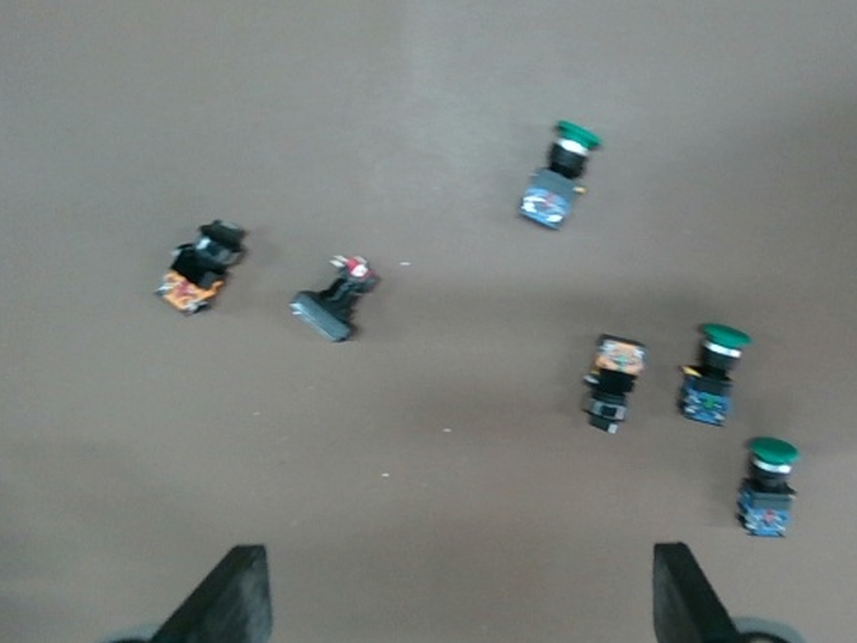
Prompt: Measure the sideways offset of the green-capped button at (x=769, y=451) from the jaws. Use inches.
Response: 9.3 inches right.

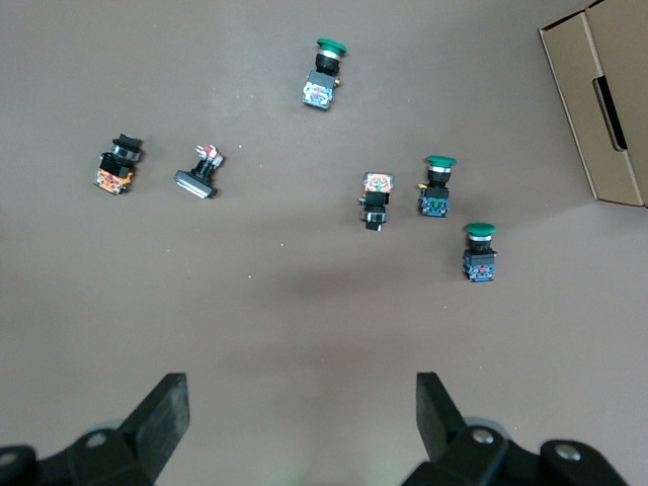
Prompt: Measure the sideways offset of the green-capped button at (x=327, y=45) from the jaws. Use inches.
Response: 0.6 inches right.

